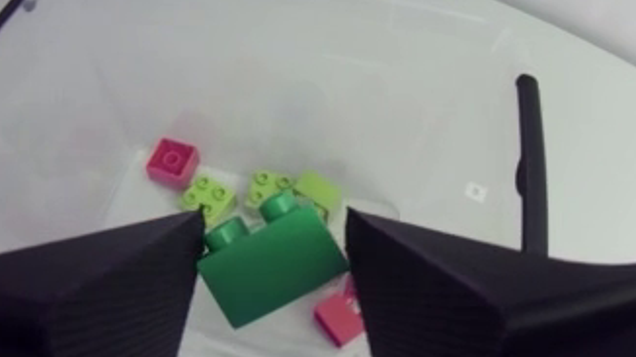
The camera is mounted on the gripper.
Out of the point at 149,309 and the point at 205,12, closest to the camera is the point at 149,309.
Out of the point at 293,262 and the point at 164,100, closest to the camera is the point at 293,262.
The direct distance between the point at 94,147 and the point at 205,12 works out to 146 millimetres.
Along the camera's viewing axis, the point at 201,334 is 293 millimetres out.
The point at 252,139 has a depth from the camera of 317 millimetres.
Along the camera's viewing axis, the point at 94,147 is 304 millimetres out.
